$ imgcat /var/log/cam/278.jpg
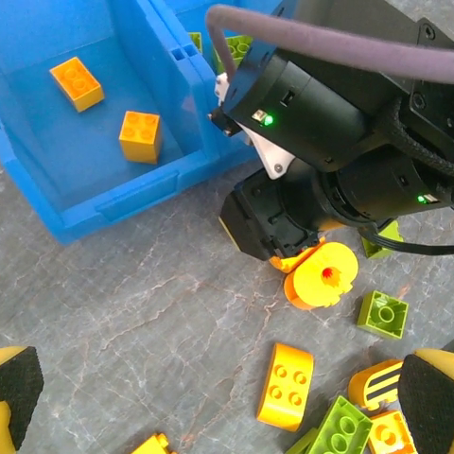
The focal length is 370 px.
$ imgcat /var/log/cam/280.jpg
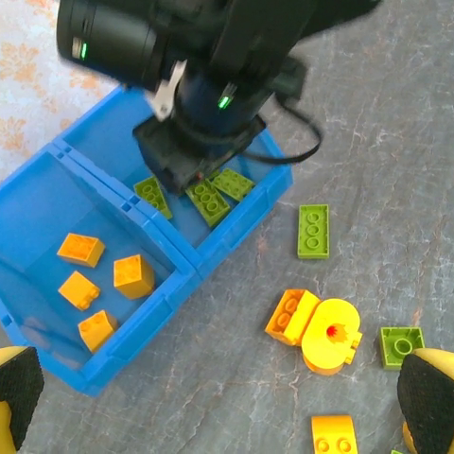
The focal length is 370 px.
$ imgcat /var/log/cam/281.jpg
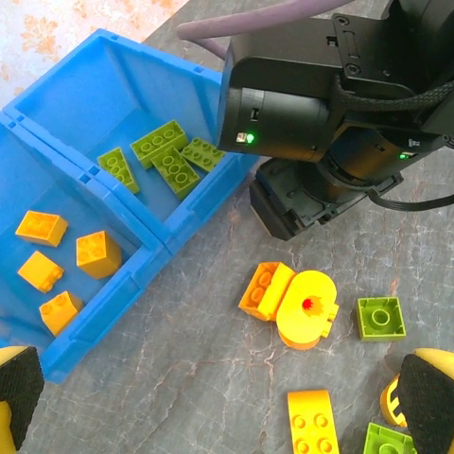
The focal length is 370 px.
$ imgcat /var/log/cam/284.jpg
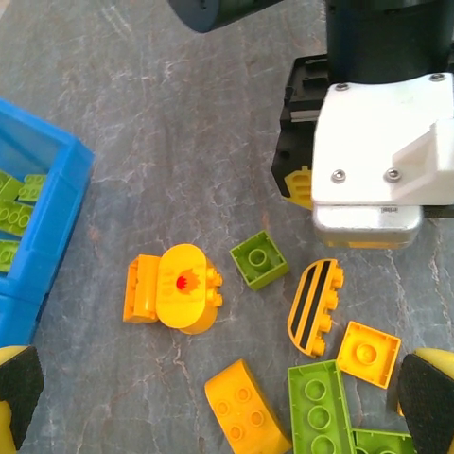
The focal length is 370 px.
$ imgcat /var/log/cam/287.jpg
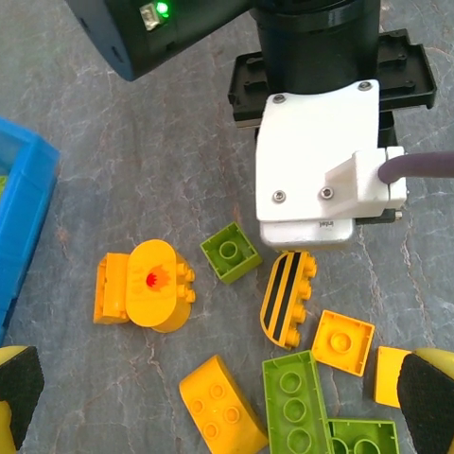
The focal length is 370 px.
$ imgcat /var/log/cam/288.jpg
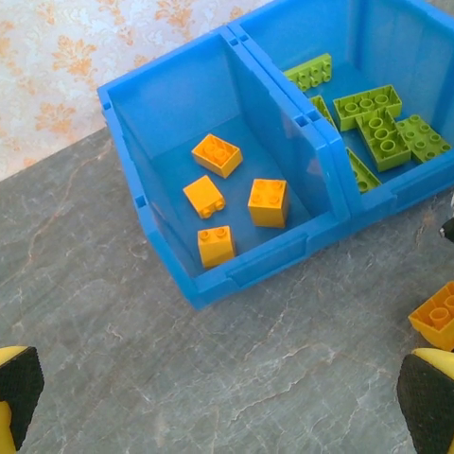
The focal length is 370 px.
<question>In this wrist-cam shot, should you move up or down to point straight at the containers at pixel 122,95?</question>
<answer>up</answer>
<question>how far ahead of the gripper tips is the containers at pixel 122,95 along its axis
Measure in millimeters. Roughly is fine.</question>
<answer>344 millimetres</answer>
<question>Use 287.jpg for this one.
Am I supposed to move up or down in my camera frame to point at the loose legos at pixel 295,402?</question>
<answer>down</answer>
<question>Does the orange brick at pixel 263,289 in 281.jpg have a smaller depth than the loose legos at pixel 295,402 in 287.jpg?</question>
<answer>nope</answer>
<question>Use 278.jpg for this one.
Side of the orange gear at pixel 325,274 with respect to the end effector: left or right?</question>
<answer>right</answer>
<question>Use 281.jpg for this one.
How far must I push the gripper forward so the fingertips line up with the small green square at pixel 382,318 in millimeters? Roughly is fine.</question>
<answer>175 millimetres</answer>
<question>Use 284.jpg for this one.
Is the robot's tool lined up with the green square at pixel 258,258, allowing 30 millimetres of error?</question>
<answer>nope</answer>
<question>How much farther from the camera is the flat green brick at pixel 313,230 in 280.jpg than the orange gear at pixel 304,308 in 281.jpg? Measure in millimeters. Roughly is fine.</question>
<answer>102 millimetres</answer>
